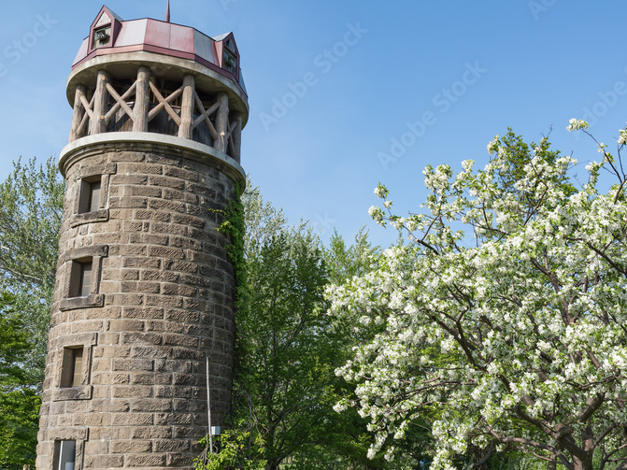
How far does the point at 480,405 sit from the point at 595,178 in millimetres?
5314

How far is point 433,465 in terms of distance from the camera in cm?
894

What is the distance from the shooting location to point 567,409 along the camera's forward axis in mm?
8925

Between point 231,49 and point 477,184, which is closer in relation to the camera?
point 477,184

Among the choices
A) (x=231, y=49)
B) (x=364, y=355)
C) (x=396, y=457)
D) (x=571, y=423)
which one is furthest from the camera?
(x=396, y=457)

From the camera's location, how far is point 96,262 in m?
15.0

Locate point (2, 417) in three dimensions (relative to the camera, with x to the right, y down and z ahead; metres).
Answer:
(-10.40, 6.16, 20.35)

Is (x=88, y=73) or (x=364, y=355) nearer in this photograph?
(x=364, y=355)

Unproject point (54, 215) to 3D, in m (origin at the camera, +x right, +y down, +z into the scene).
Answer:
(-12.49, -0.90, 29.69)

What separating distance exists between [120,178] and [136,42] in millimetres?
3833

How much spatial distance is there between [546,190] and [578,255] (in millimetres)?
2434

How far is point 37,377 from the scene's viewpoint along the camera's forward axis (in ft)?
84.2

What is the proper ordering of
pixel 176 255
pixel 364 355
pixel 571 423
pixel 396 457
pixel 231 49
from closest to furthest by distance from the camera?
pixel 571 423
pixel 364 355
pixel 176 255
pixel 231 49
pixel 396 457

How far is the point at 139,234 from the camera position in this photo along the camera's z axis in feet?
49.8

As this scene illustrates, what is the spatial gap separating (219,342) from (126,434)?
3.18 m

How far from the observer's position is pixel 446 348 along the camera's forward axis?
30.4 feet

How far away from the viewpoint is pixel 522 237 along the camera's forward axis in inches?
335

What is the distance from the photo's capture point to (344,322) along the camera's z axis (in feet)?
67.6

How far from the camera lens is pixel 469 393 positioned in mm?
9909

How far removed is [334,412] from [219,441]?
7305mm

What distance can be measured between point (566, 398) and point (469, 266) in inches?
101

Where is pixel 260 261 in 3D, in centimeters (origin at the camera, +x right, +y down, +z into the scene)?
(-206, 105, 2317)
